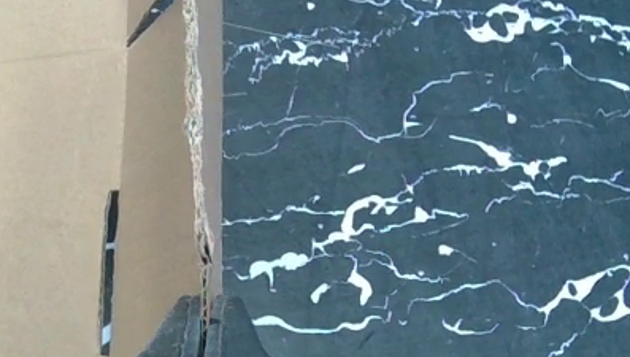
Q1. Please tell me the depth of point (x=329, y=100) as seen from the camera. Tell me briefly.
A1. Close to 37.0 cm.

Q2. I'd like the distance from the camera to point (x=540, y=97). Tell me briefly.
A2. Roughly 40.0 cm.

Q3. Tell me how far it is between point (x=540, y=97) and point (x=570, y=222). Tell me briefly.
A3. Roughly 7.5 cm in a straight line.

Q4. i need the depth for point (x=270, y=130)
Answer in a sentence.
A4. It's 35.5 cm away.

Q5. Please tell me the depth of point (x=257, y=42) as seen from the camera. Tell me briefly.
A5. Maybe 37.7 cm.

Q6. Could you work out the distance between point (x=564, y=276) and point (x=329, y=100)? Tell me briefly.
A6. About 14.8 cm.

